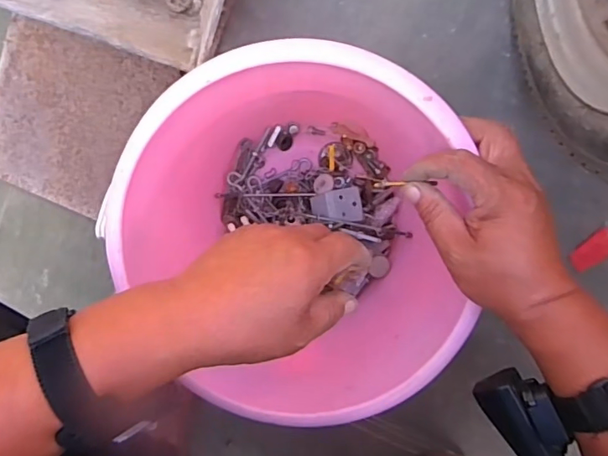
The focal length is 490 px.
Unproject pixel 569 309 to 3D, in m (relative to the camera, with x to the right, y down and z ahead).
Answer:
(0.169, 0.052, 0.323)

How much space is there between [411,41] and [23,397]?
51.8cm

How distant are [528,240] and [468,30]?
0.339 metres

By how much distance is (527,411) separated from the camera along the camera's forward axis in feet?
1.078

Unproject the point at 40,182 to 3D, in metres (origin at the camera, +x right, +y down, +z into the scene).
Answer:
(-0.348, -0.060, 0.639)

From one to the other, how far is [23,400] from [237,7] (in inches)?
19.41

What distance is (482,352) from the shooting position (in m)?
0.610

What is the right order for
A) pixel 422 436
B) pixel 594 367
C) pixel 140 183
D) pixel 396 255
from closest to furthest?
pixel 594 367 < pixel 140 183 < pixel 396 255 < pixel 422 436

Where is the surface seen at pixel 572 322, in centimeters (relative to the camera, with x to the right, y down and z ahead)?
(16.9, 5.9, 32.0)

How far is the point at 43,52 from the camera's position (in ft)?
1.997

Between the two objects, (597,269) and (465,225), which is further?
(597,269)

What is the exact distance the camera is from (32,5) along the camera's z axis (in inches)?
19.78

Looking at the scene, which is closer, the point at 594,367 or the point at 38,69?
the point at 594,367

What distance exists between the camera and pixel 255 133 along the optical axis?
0.581 m

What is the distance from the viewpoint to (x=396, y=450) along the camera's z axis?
0.638 metres

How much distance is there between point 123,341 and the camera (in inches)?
10.10

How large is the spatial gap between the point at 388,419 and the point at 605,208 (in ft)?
1.218

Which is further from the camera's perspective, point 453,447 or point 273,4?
point 453,447

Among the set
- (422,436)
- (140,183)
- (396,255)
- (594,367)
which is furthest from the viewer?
(422,436)

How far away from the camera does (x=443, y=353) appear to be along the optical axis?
380 millimetres

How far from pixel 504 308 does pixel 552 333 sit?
0.102ft

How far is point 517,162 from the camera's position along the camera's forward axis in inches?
13.66

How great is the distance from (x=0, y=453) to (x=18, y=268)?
49.4cm
